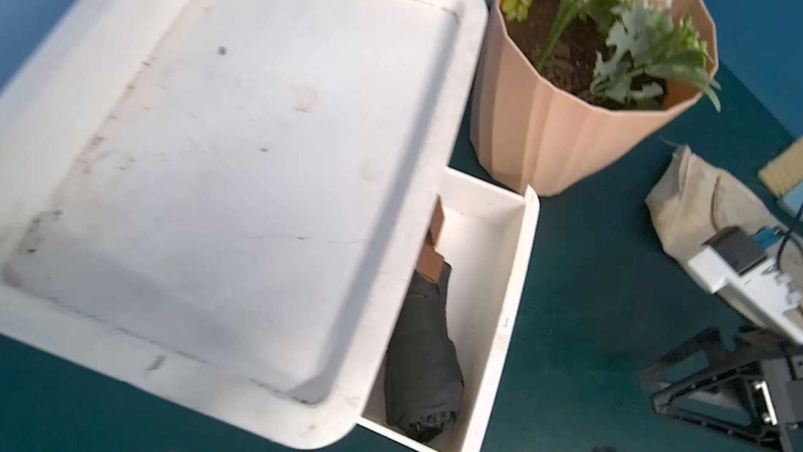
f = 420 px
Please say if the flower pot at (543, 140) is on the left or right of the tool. Right!
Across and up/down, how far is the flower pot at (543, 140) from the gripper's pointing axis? Move 144 mm right and 36 mm down.
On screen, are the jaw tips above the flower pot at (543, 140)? No.
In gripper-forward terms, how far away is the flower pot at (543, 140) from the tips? It's 312 mm.
